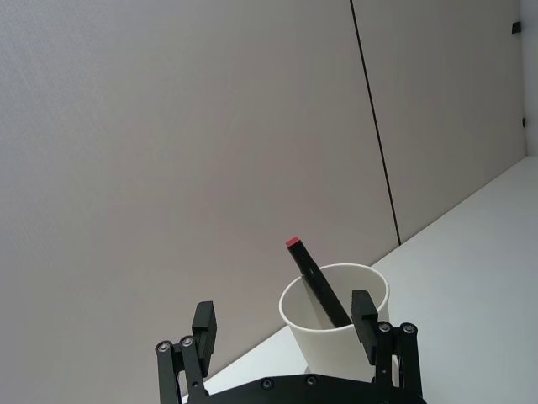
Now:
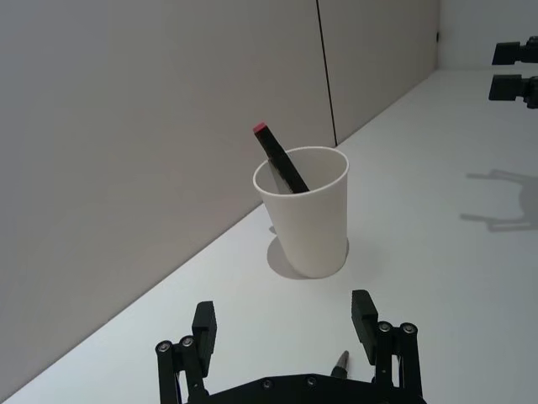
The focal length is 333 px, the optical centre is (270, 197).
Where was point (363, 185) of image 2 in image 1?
[426, 299]
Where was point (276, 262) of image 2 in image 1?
hidden
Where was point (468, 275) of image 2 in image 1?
out of view
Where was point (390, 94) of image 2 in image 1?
[466, 186]
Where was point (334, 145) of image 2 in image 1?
[397, 244]
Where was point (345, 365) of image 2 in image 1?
out of view
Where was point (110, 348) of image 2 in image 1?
out of view
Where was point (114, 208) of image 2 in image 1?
[147, 313]
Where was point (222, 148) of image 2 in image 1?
[264, 251]
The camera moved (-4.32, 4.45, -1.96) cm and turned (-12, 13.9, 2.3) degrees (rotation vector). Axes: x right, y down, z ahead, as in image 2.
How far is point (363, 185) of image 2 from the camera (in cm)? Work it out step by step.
Match in image 1: (426, 299)
Lens distortion: small
Corrected for the turn = (426, 299) rotated by (12, -13.9, -2.3) degrees = (334, 217)
Shift in y = 217 − 185 = 32 px
Pixels from centre = 217 − 197 = 20 px
Depth = (focal length × move down − pixels from centre × move ahead) ÷ shift = (333 × 4.45 − 20 × (-1.96)) ÷ 32 = (1481.85 − (-39.2)) ÷ 32 = 1521.05 ÷ 32 = 47.5 cm
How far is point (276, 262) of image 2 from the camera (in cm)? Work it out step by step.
Match in image 1: hidden, so can't triangulate
Depth ≈ 38.1 cm
